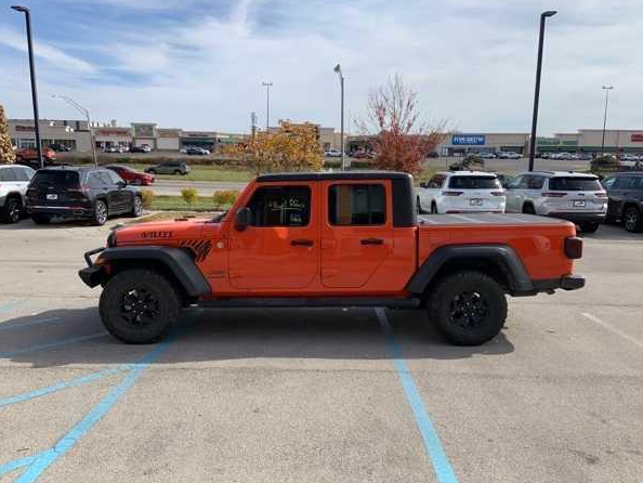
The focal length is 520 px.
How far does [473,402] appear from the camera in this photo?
4.03 m

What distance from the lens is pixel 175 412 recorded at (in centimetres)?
386

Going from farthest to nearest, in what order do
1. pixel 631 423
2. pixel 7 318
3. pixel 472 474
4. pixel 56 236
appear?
1. pixel 56 236
2. pixel 7 318
3. pixel 631 423
4. pixel 472 474

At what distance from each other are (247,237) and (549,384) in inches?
121

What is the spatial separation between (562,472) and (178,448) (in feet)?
7.84

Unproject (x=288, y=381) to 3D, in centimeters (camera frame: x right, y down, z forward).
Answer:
(-28, 120, 441)

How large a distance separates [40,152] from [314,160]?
10.0 metres

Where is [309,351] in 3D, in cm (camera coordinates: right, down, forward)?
(-12, 109, 516)

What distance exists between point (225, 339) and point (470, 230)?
280 cm

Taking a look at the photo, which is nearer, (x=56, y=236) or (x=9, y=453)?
(x=9, y=453)

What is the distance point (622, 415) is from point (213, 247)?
3.82 metres

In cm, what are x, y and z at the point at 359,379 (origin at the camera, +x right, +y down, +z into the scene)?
(33, 119, 447)

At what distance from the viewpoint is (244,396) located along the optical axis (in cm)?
411

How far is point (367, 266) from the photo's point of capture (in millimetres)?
5244

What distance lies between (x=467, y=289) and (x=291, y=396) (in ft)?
7.09

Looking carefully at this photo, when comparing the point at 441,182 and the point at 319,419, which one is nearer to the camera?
the point at 319,419

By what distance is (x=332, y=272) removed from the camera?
5.25m

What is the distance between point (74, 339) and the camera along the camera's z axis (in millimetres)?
5524

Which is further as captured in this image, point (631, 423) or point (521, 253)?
point (521, 253)

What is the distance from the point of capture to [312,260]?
5229 mm

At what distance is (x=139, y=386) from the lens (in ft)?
14.2

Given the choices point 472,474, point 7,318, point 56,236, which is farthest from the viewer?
point 56,236

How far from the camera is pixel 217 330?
5855 mm
